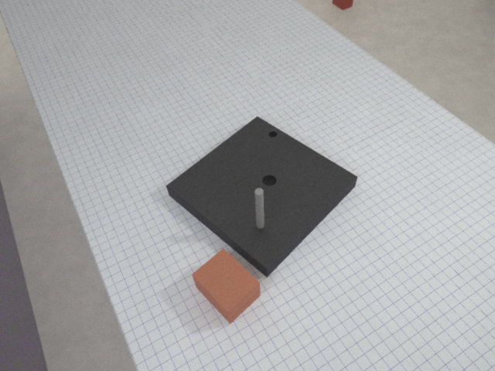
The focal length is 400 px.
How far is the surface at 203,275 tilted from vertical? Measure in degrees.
90 degrees

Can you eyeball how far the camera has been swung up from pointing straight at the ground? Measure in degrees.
38 degrees

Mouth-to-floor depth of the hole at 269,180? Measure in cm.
1 cm

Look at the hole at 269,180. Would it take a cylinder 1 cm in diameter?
yes

